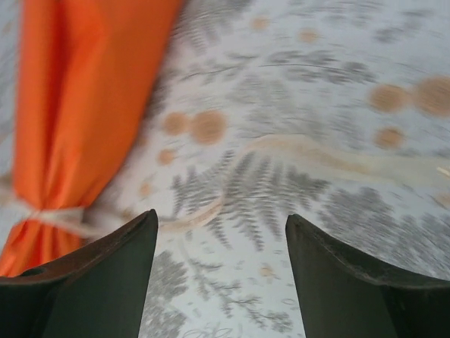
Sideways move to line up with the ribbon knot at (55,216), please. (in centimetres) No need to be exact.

Roughly 17 cm left.

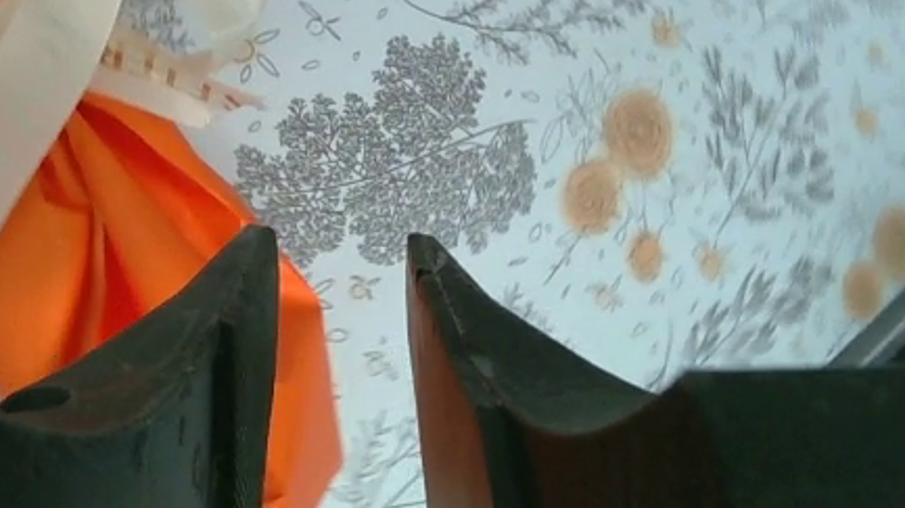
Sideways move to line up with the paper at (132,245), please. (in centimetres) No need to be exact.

Roughly 5 cm left.

